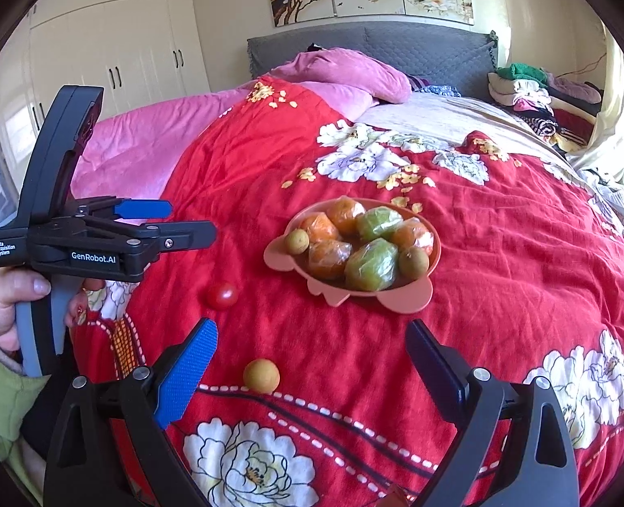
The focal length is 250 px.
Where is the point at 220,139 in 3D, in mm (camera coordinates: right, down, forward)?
(-159, -198, 379)

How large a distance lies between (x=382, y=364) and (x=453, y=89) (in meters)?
1.979

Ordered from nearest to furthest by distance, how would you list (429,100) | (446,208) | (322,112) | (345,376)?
(345,376)
(446,208)
(322,112)
(429,100)

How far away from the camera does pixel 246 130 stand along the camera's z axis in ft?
1.303

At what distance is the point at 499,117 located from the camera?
695 millimetres

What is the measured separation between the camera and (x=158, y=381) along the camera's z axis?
0.207 ft

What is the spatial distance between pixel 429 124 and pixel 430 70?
1318 millimetres

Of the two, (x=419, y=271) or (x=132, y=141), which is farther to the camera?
(x=132, y=141)

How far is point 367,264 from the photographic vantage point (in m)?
0.185

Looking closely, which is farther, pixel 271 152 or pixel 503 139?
pixel 503 139

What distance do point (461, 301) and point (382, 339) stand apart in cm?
7.1

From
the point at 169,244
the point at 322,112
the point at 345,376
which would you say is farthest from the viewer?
the point at 322,112

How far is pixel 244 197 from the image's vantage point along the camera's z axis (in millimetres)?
339

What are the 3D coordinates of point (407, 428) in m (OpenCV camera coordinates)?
(0.060, 0.108, 0.118)

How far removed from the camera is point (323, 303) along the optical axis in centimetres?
20.1

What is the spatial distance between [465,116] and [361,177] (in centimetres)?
78.7

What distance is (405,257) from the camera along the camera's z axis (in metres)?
0.187

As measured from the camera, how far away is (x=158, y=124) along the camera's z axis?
38.2 centimetres

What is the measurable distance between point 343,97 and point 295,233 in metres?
0.585

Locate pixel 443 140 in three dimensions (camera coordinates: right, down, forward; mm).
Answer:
(323, -276, 504)

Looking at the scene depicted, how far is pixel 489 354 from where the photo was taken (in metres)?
0.133

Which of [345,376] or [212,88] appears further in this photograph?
[212,88]

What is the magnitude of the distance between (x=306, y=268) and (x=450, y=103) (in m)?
1.297
